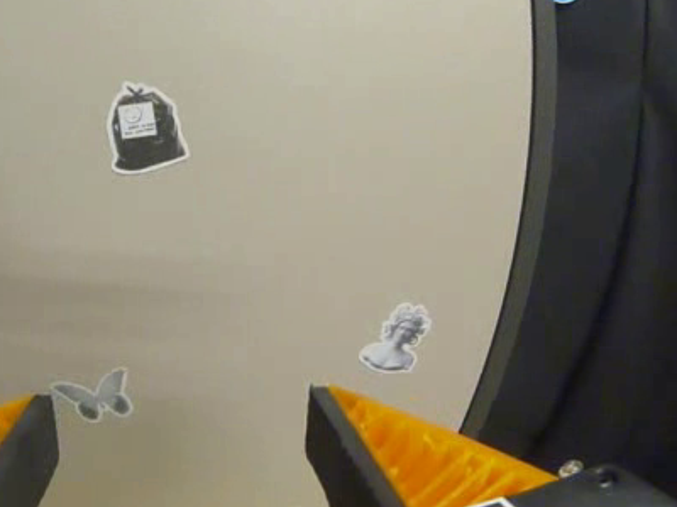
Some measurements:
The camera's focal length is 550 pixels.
[request] For point column 269, row 9 and point column 132, row 404, which is farther from the camera?
[reply] point column 132, row 404
[request] Looking at this photo, is point column 334, row 299 farther from the camera than point column 618, row 127? (yes/no)
[reply] no
[request] closer one? point column 628, row 208 / point column 236, row 63
[reply] point column 236, row 63
[request] Point column 593, row 21 — depth? In cm, please.
[reply] 90.0
